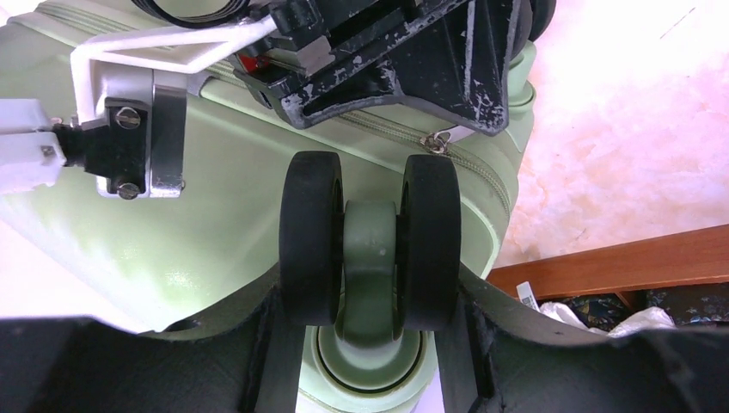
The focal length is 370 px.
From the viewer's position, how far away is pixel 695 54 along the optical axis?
0.709 ft

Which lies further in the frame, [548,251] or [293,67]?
[548,251]

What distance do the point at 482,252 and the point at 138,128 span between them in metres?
0.140

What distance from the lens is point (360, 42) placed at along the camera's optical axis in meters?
0.112

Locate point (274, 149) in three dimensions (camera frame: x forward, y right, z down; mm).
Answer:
(195, -50, -30)

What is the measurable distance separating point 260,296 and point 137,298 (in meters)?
0.126

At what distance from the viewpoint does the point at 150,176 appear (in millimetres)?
110

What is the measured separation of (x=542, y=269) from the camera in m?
0.389

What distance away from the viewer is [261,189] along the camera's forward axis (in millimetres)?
181

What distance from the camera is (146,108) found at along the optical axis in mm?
102

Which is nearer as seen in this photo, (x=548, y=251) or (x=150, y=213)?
(x=150, y=213)

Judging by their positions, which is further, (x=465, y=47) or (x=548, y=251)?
(x=548, y=251)

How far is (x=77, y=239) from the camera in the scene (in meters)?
0.190

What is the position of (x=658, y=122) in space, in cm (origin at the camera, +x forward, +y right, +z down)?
(25.1, 19.6, -5.7)

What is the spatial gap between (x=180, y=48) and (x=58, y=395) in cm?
9.8

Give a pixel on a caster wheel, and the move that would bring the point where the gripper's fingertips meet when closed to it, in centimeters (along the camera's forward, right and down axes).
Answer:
[370,241], offset (-4.3, 0.0, -0.9)

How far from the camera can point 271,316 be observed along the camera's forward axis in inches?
3.16
